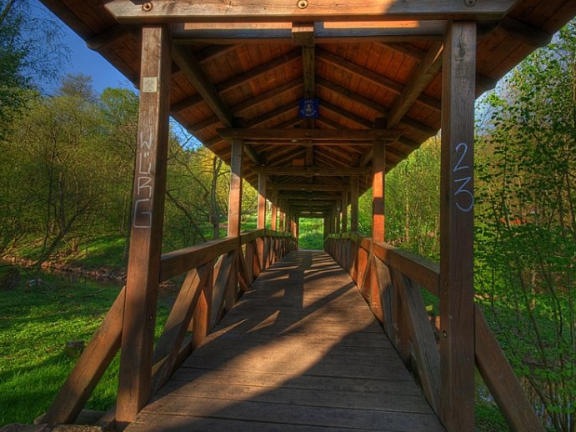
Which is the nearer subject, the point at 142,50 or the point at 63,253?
the point at 142,50

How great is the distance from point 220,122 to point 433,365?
396 centimetres

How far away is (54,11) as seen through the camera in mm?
2155

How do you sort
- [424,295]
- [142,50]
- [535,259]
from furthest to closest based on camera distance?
[424,295] → [535,259] → [142,50]

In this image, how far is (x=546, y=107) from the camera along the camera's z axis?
10.7 feet

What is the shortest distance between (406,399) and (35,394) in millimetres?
3430

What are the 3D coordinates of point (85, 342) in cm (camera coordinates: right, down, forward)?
(-297, 185, 465)

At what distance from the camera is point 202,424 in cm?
178

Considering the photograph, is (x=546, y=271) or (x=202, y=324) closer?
(x=202, y=324)

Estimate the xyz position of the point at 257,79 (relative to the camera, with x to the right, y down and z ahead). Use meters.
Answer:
(-0.37, -1.69, 3.89)

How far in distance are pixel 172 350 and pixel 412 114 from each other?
3.90m

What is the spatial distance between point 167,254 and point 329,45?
2.78 meters

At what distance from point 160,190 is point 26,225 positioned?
10621 mm

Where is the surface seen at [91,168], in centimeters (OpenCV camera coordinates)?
(-719, -172, 1161)

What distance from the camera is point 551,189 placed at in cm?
351

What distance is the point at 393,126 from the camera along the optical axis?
4396 millimetres

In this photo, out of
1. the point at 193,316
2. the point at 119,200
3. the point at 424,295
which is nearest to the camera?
the point at 193,316

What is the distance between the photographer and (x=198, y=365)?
2.44m

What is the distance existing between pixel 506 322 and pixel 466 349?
315cm

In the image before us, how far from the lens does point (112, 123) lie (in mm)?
13476

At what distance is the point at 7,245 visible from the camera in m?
10.2

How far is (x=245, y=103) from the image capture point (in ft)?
14.4
